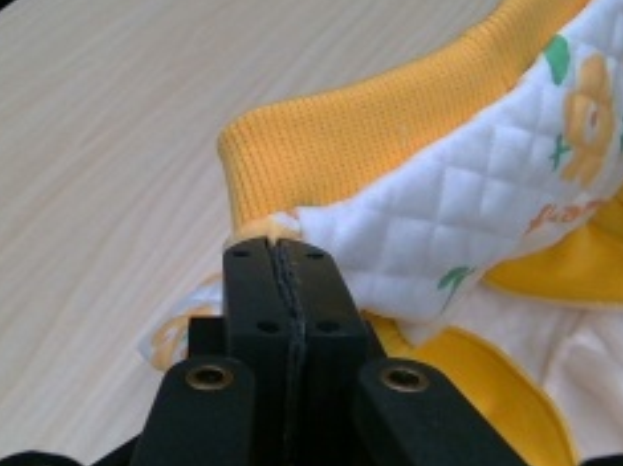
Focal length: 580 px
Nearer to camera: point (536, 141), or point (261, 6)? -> Point (536, 141)
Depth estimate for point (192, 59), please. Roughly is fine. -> 347 mm
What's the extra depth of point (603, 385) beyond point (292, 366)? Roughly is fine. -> 131 mm
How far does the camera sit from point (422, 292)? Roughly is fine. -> 134 mm
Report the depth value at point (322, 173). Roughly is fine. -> 119 mm
